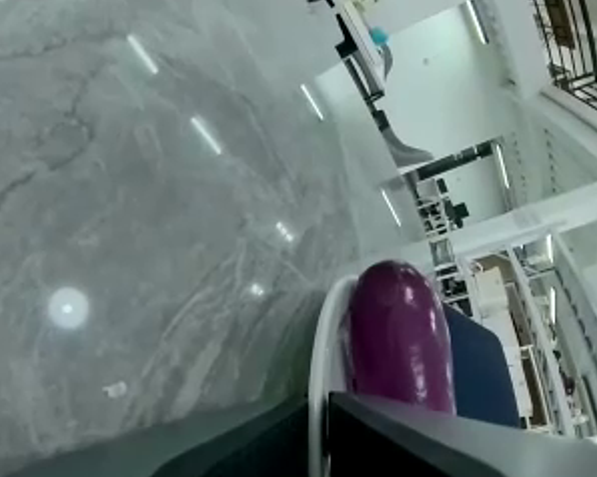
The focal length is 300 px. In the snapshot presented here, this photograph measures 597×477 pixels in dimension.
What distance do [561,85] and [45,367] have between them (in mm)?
5848

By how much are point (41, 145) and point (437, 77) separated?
592.6cm

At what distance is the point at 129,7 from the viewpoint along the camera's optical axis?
0.11 metres

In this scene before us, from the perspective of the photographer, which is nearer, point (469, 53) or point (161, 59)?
point (161, 59)

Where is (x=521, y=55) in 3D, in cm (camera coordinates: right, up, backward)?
(310.5, 263.1, -328.8)

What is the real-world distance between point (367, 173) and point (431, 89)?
5636mm

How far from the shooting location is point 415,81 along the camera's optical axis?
480.1 cm

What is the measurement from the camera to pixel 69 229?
2.76 inches

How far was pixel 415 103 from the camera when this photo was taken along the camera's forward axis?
505.2 cm

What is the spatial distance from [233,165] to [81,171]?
2.82 inches

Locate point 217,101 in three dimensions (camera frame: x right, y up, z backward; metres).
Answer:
(-0.041, 0.069, -0.144)

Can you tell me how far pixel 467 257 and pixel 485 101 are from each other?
3808 millimetres

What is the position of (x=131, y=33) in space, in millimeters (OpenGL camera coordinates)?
(-71, 86, -106)

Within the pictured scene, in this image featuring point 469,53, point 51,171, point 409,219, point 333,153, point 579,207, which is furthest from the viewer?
point 469,53

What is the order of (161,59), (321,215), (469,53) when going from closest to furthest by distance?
(161,59), (321,215), (469,53)

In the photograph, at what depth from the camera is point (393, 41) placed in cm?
444.9

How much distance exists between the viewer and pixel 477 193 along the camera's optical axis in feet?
17.40

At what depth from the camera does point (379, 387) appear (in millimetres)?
125

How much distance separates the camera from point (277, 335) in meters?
0.12

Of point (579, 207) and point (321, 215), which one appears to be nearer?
point (321, 215)

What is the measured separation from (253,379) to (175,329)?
3.7 cm

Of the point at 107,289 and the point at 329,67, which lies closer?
the point at 107,289

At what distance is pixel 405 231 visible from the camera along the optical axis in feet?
1.43
